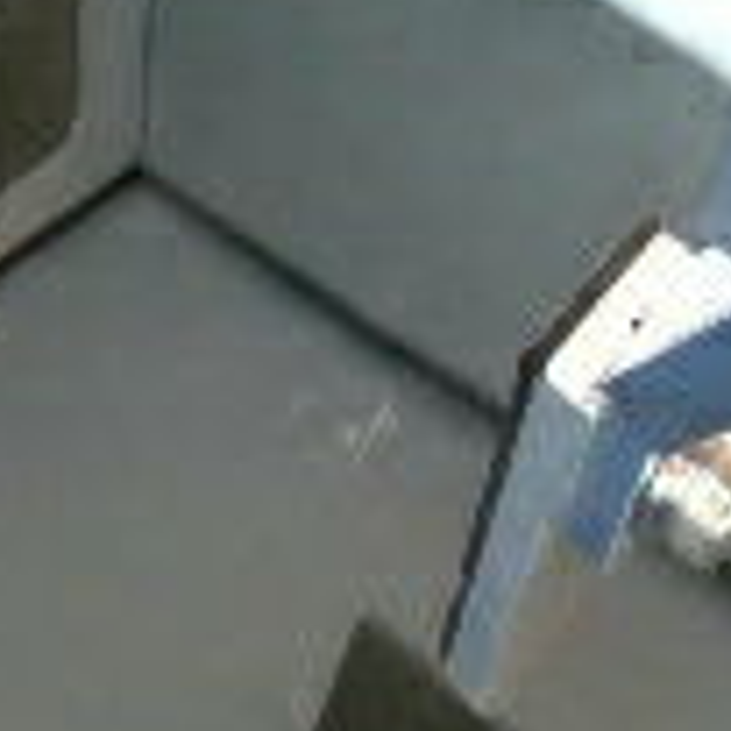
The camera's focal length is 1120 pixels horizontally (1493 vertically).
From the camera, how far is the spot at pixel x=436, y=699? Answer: 32.4 centimeters
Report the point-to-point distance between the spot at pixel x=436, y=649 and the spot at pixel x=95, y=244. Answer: 23.9 centimeters
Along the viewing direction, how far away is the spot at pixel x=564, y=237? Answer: 45.4 centimeters
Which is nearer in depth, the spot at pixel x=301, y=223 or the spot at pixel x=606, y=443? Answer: The spot at pixel x=606, y=443
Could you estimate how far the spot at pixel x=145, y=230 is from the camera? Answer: 53.8 centimeters
